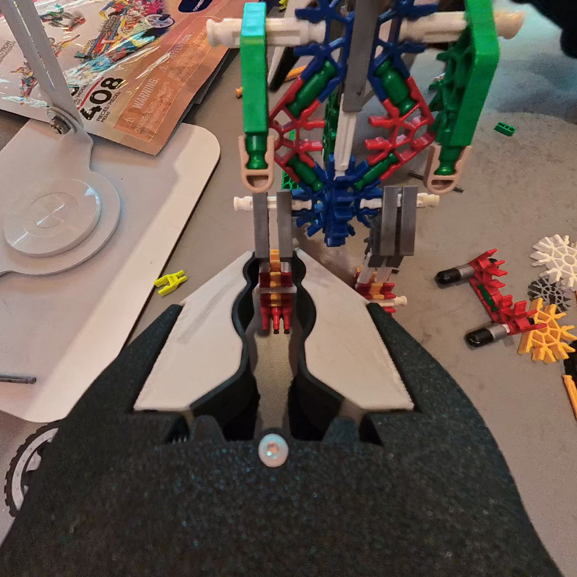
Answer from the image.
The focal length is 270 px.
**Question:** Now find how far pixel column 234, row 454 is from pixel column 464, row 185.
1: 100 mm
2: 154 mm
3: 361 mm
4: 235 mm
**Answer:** 4

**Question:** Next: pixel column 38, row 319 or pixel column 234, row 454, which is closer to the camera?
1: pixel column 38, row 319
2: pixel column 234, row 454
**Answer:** 2

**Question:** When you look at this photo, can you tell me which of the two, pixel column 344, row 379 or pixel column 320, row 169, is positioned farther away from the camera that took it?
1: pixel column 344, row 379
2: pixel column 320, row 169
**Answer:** 2

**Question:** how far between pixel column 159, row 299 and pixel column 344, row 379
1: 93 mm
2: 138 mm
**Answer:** 2

